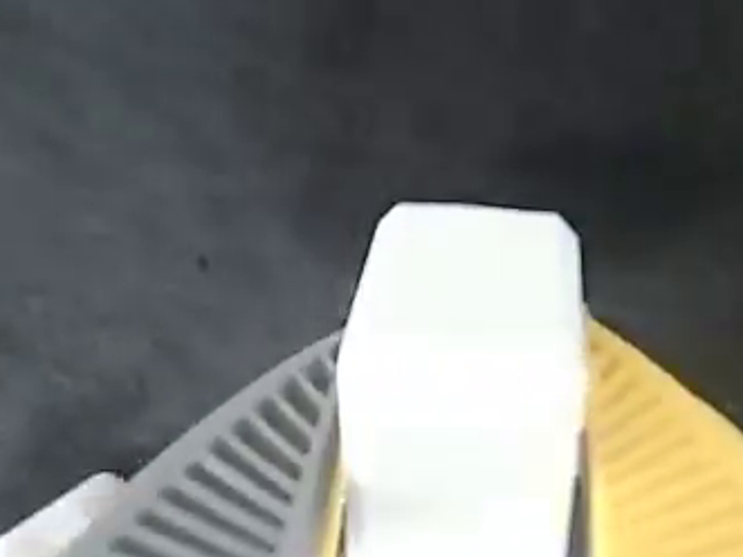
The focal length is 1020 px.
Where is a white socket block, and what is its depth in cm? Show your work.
Position in the image: (465, 335)
Edges: (344, 463), (575, 463)
Apparent size = 575 - 344 = 231 px
Actual size ≈ 2.4 cm
Distance = focal length * actual size / apparent size = 1020 * 2.4 / 231 = 10.6 cm
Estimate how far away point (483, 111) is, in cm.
12.8
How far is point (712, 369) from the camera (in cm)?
14.2
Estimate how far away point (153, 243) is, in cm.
13.7
